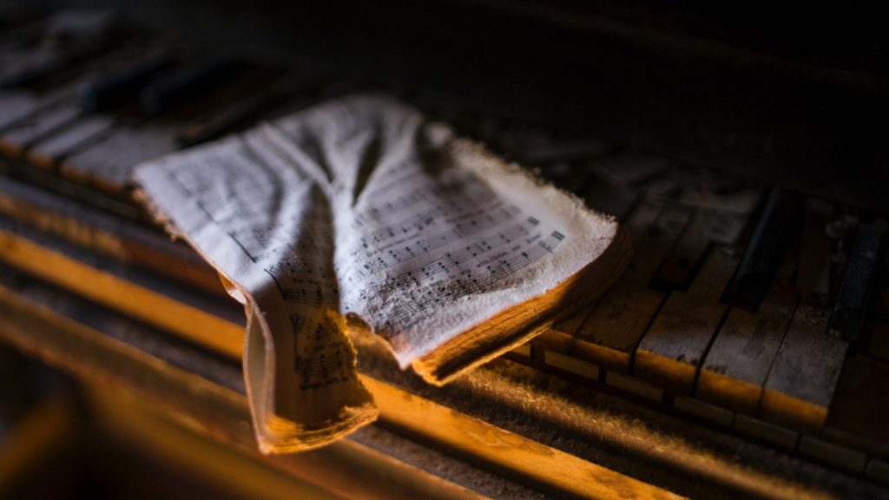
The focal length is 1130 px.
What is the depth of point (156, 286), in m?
0.459
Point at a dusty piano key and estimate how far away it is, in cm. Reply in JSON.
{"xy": [687, 327], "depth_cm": 36.7}
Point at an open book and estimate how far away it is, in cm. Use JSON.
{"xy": [373, 254], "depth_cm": 38.9}
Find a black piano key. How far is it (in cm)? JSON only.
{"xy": [765, 249], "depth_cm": 40.0}
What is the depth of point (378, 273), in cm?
37.9
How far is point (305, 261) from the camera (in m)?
0.386
